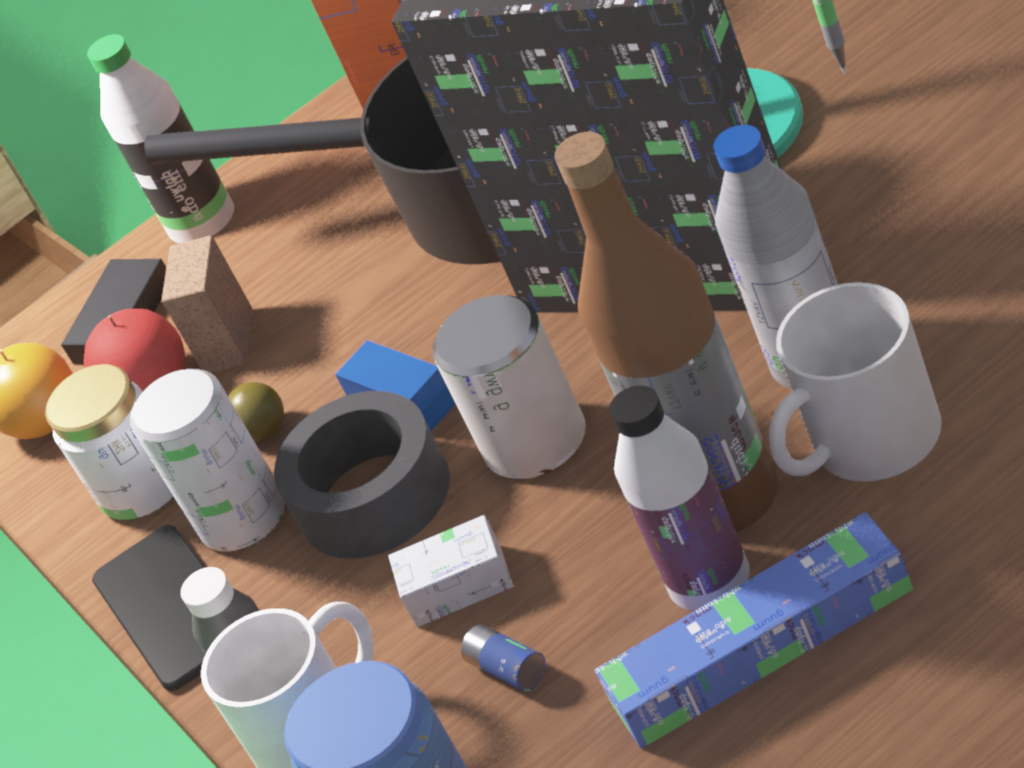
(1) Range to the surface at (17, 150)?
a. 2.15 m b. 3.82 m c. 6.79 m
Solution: b.
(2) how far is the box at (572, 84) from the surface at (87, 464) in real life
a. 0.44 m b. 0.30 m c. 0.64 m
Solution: a.
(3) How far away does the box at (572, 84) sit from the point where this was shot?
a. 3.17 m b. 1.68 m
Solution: b.
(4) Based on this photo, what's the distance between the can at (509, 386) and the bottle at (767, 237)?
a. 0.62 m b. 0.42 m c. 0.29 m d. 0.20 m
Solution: d.
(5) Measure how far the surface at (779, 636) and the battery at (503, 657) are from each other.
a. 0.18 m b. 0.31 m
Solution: a.
